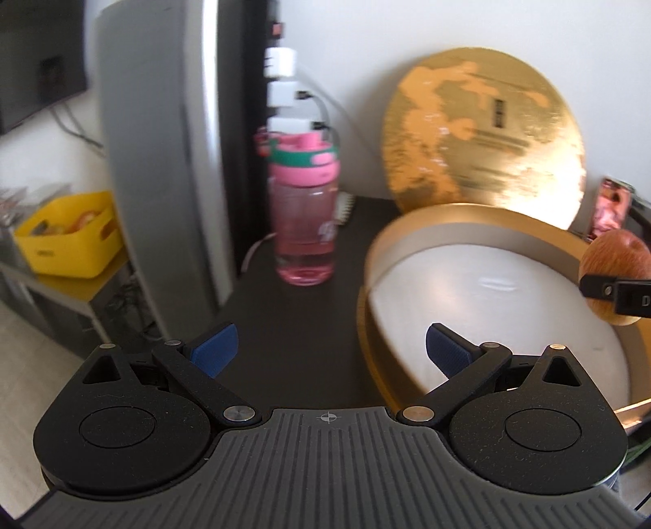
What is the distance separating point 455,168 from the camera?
1.382 feet

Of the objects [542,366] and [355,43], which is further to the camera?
[355,43]

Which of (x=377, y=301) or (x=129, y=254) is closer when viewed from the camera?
(x=377, y=301)

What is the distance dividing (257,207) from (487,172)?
386 millimetres

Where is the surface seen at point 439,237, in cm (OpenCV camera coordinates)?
(14.9, -2.7, 40.6)

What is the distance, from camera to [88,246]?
44.1 cm

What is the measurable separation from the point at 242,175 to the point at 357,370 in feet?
1.152

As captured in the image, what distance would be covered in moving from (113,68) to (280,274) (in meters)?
0.402

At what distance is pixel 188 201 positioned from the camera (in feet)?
1.347

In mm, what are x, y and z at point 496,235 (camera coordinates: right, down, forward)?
(245, -31, 407)

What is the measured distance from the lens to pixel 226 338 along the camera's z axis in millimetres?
122

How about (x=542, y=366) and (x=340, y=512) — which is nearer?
(x=340, y=512)

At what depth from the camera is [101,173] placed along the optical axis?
0.642 m

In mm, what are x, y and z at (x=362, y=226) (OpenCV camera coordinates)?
(50, -49, 498)

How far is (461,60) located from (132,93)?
1.634ft

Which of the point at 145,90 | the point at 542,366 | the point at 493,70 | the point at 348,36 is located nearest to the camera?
the point at 542,366

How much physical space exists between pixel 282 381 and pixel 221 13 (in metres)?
0.447

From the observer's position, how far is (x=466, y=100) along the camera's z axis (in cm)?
39.2

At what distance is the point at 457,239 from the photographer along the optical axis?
0.416m

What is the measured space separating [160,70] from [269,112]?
0.183m

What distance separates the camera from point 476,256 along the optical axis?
399 mm

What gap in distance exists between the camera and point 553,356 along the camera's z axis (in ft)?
0.249

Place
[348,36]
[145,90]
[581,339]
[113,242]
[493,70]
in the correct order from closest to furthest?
[581,339], [145,90], [493,70], [348,36], [113,242]
